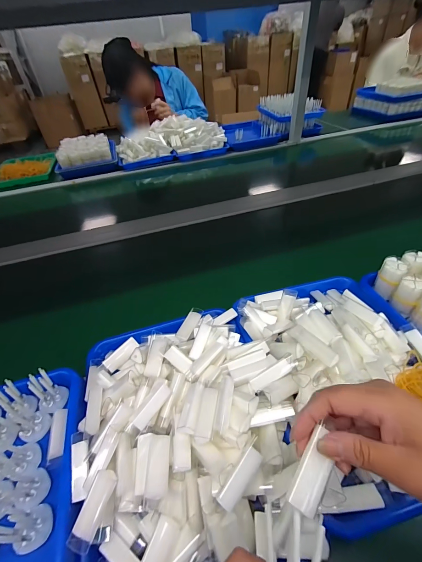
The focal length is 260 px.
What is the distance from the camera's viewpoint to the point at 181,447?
281 millimetres

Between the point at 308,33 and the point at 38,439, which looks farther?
the point at 308,33

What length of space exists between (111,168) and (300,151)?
2.809ft

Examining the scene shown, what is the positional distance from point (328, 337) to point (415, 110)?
1.535 m

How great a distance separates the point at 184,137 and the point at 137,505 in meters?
1.196

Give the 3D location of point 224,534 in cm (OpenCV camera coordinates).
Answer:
(1.2, 22.8, 23.6)

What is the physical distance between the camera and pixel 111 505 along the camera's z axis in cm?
28.1

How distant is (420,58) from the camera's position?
4.946ft

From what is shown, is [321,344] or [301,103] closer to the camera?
[321,344]

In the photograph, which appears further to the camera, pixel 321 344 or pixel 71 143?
pixel 71 143

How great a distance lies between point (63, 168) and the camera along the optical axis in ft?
3.493

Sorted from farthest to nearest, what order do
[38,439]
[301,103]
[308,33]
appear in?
[301,103], [308,33], [38,439]

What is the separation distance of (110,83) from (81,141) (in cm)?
38.0

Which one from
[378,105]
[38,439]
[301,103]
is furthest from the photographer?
[378,105]

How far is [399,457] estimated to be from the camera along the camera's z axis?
6.59 inches

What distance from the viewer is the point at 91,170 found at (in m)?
1.103

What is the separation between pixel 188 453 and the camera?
11.01 inches

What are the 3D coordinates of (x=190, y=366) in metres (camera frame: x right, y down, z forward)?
(-0.029, 0.121, 0.372)

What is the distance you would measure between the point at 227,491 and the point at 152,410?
0.121 m

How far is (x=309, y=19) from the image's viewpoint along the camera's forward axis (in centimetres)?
89.4

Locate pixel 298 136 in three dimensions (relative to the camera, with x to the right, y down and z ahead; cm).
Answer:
(38.6, -63.6, 115.5)

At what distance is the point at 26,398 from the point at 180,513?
261 mm

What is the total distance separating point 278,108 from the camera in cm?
129.2
